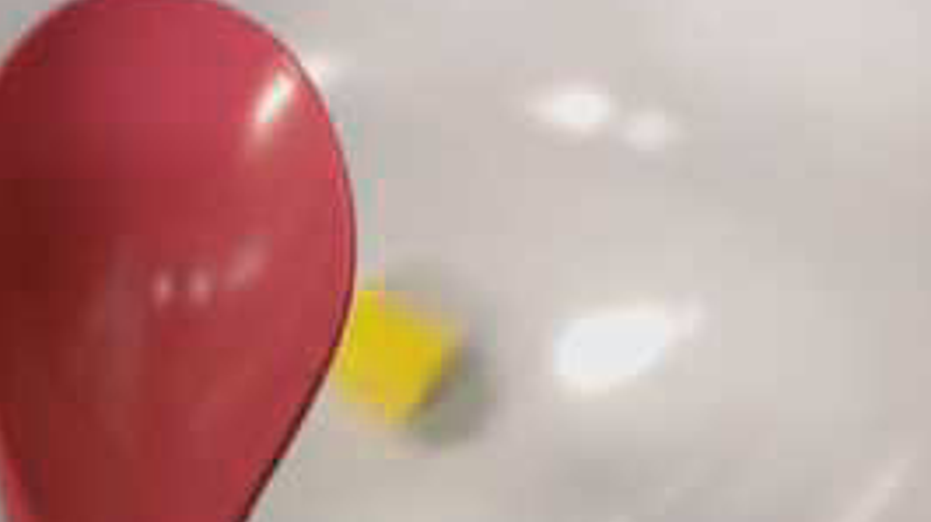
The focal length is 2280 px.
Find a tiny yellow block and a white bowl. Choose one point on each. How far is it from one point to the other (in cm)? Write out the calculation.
Tiny yellow block: pixel (397, 355), depth ≈ 29.4 cm
White bowl: pixel (677, 78), depth ≈ 28.9 cm
Difference across the image ≈ 4.9 cm
Depth difference = 29.4 - 28.9 = 0.5 cm
Straight-line distance = √(difference across the image² + depth difference²) = √(4.9² + 0.5²) = 4.9 cm
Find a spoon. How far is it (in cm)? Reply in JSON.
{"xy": [134, 460], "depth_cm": 16.6}
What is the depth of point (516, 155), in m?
0.301
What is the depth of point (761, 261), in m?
0.284
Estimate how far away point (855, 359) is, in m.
0.269
